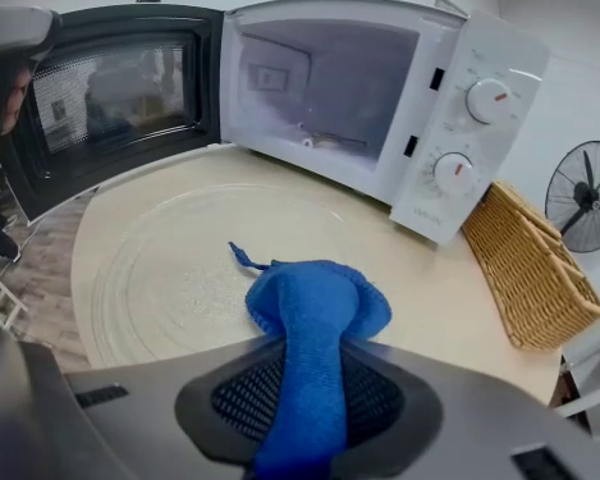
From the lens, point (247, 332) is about 5 inches away.
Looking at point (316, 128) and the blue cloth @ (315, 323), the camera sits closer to the blue cloth @ (315, 323).
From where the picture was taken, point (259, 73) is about 13 inches away.
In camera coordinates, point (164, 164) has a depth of 11 inches.
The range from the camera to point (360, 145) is 15 inches.
